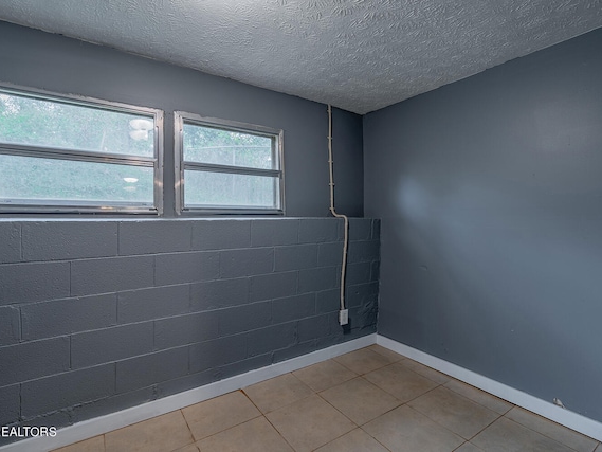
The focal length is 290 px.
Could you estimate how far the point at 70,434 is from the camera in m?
1.61

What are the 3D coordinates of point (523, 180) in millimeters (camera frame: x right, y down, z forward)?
(1511, -310, 1995)

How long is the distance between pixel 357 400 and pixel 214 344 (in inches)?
42.3

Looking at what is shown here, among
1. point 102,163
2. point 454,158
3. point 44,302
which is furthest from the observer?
point 454,158

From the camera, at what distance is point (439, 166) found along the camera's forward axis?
2.47 m

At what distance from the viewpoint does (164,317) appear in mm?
1887

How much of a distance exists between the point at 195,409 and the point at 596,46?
10.9ft

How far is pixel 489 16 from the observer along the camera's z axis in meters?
1.58

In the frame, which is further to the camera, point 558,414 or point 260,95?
point 260,95

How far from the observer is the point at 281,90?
8.27 feet

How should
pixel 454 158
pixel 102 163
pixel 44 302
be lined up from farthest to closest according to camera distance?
pixel 454 158
pixel 102 163
pixel 44 302

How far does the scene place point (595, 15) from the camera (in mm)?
1576

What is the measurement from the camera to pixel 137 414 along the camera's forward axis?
1.79 metres

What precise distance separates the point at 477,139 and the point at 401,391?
6.48 ft

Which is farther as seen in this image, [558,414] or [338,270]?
[338,270]

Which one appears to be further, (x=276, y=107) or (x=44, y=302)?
(x=276, y=107)

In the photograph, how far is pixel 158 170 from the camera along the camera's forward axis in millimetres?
2033

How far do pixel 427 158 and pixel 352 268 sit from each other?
119 centimetres

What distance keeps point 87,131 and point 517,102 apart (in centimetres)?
286

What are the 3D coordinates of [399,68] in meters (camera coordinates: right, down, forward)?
(0.72, -1.15, 2.14)

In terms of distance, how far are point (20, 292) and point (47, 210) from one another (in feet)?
1.58

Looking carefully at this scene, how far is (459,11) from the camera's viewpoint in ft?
5.06

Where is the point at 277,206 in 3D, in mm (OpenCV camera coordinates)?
(-206, -169, 2581)
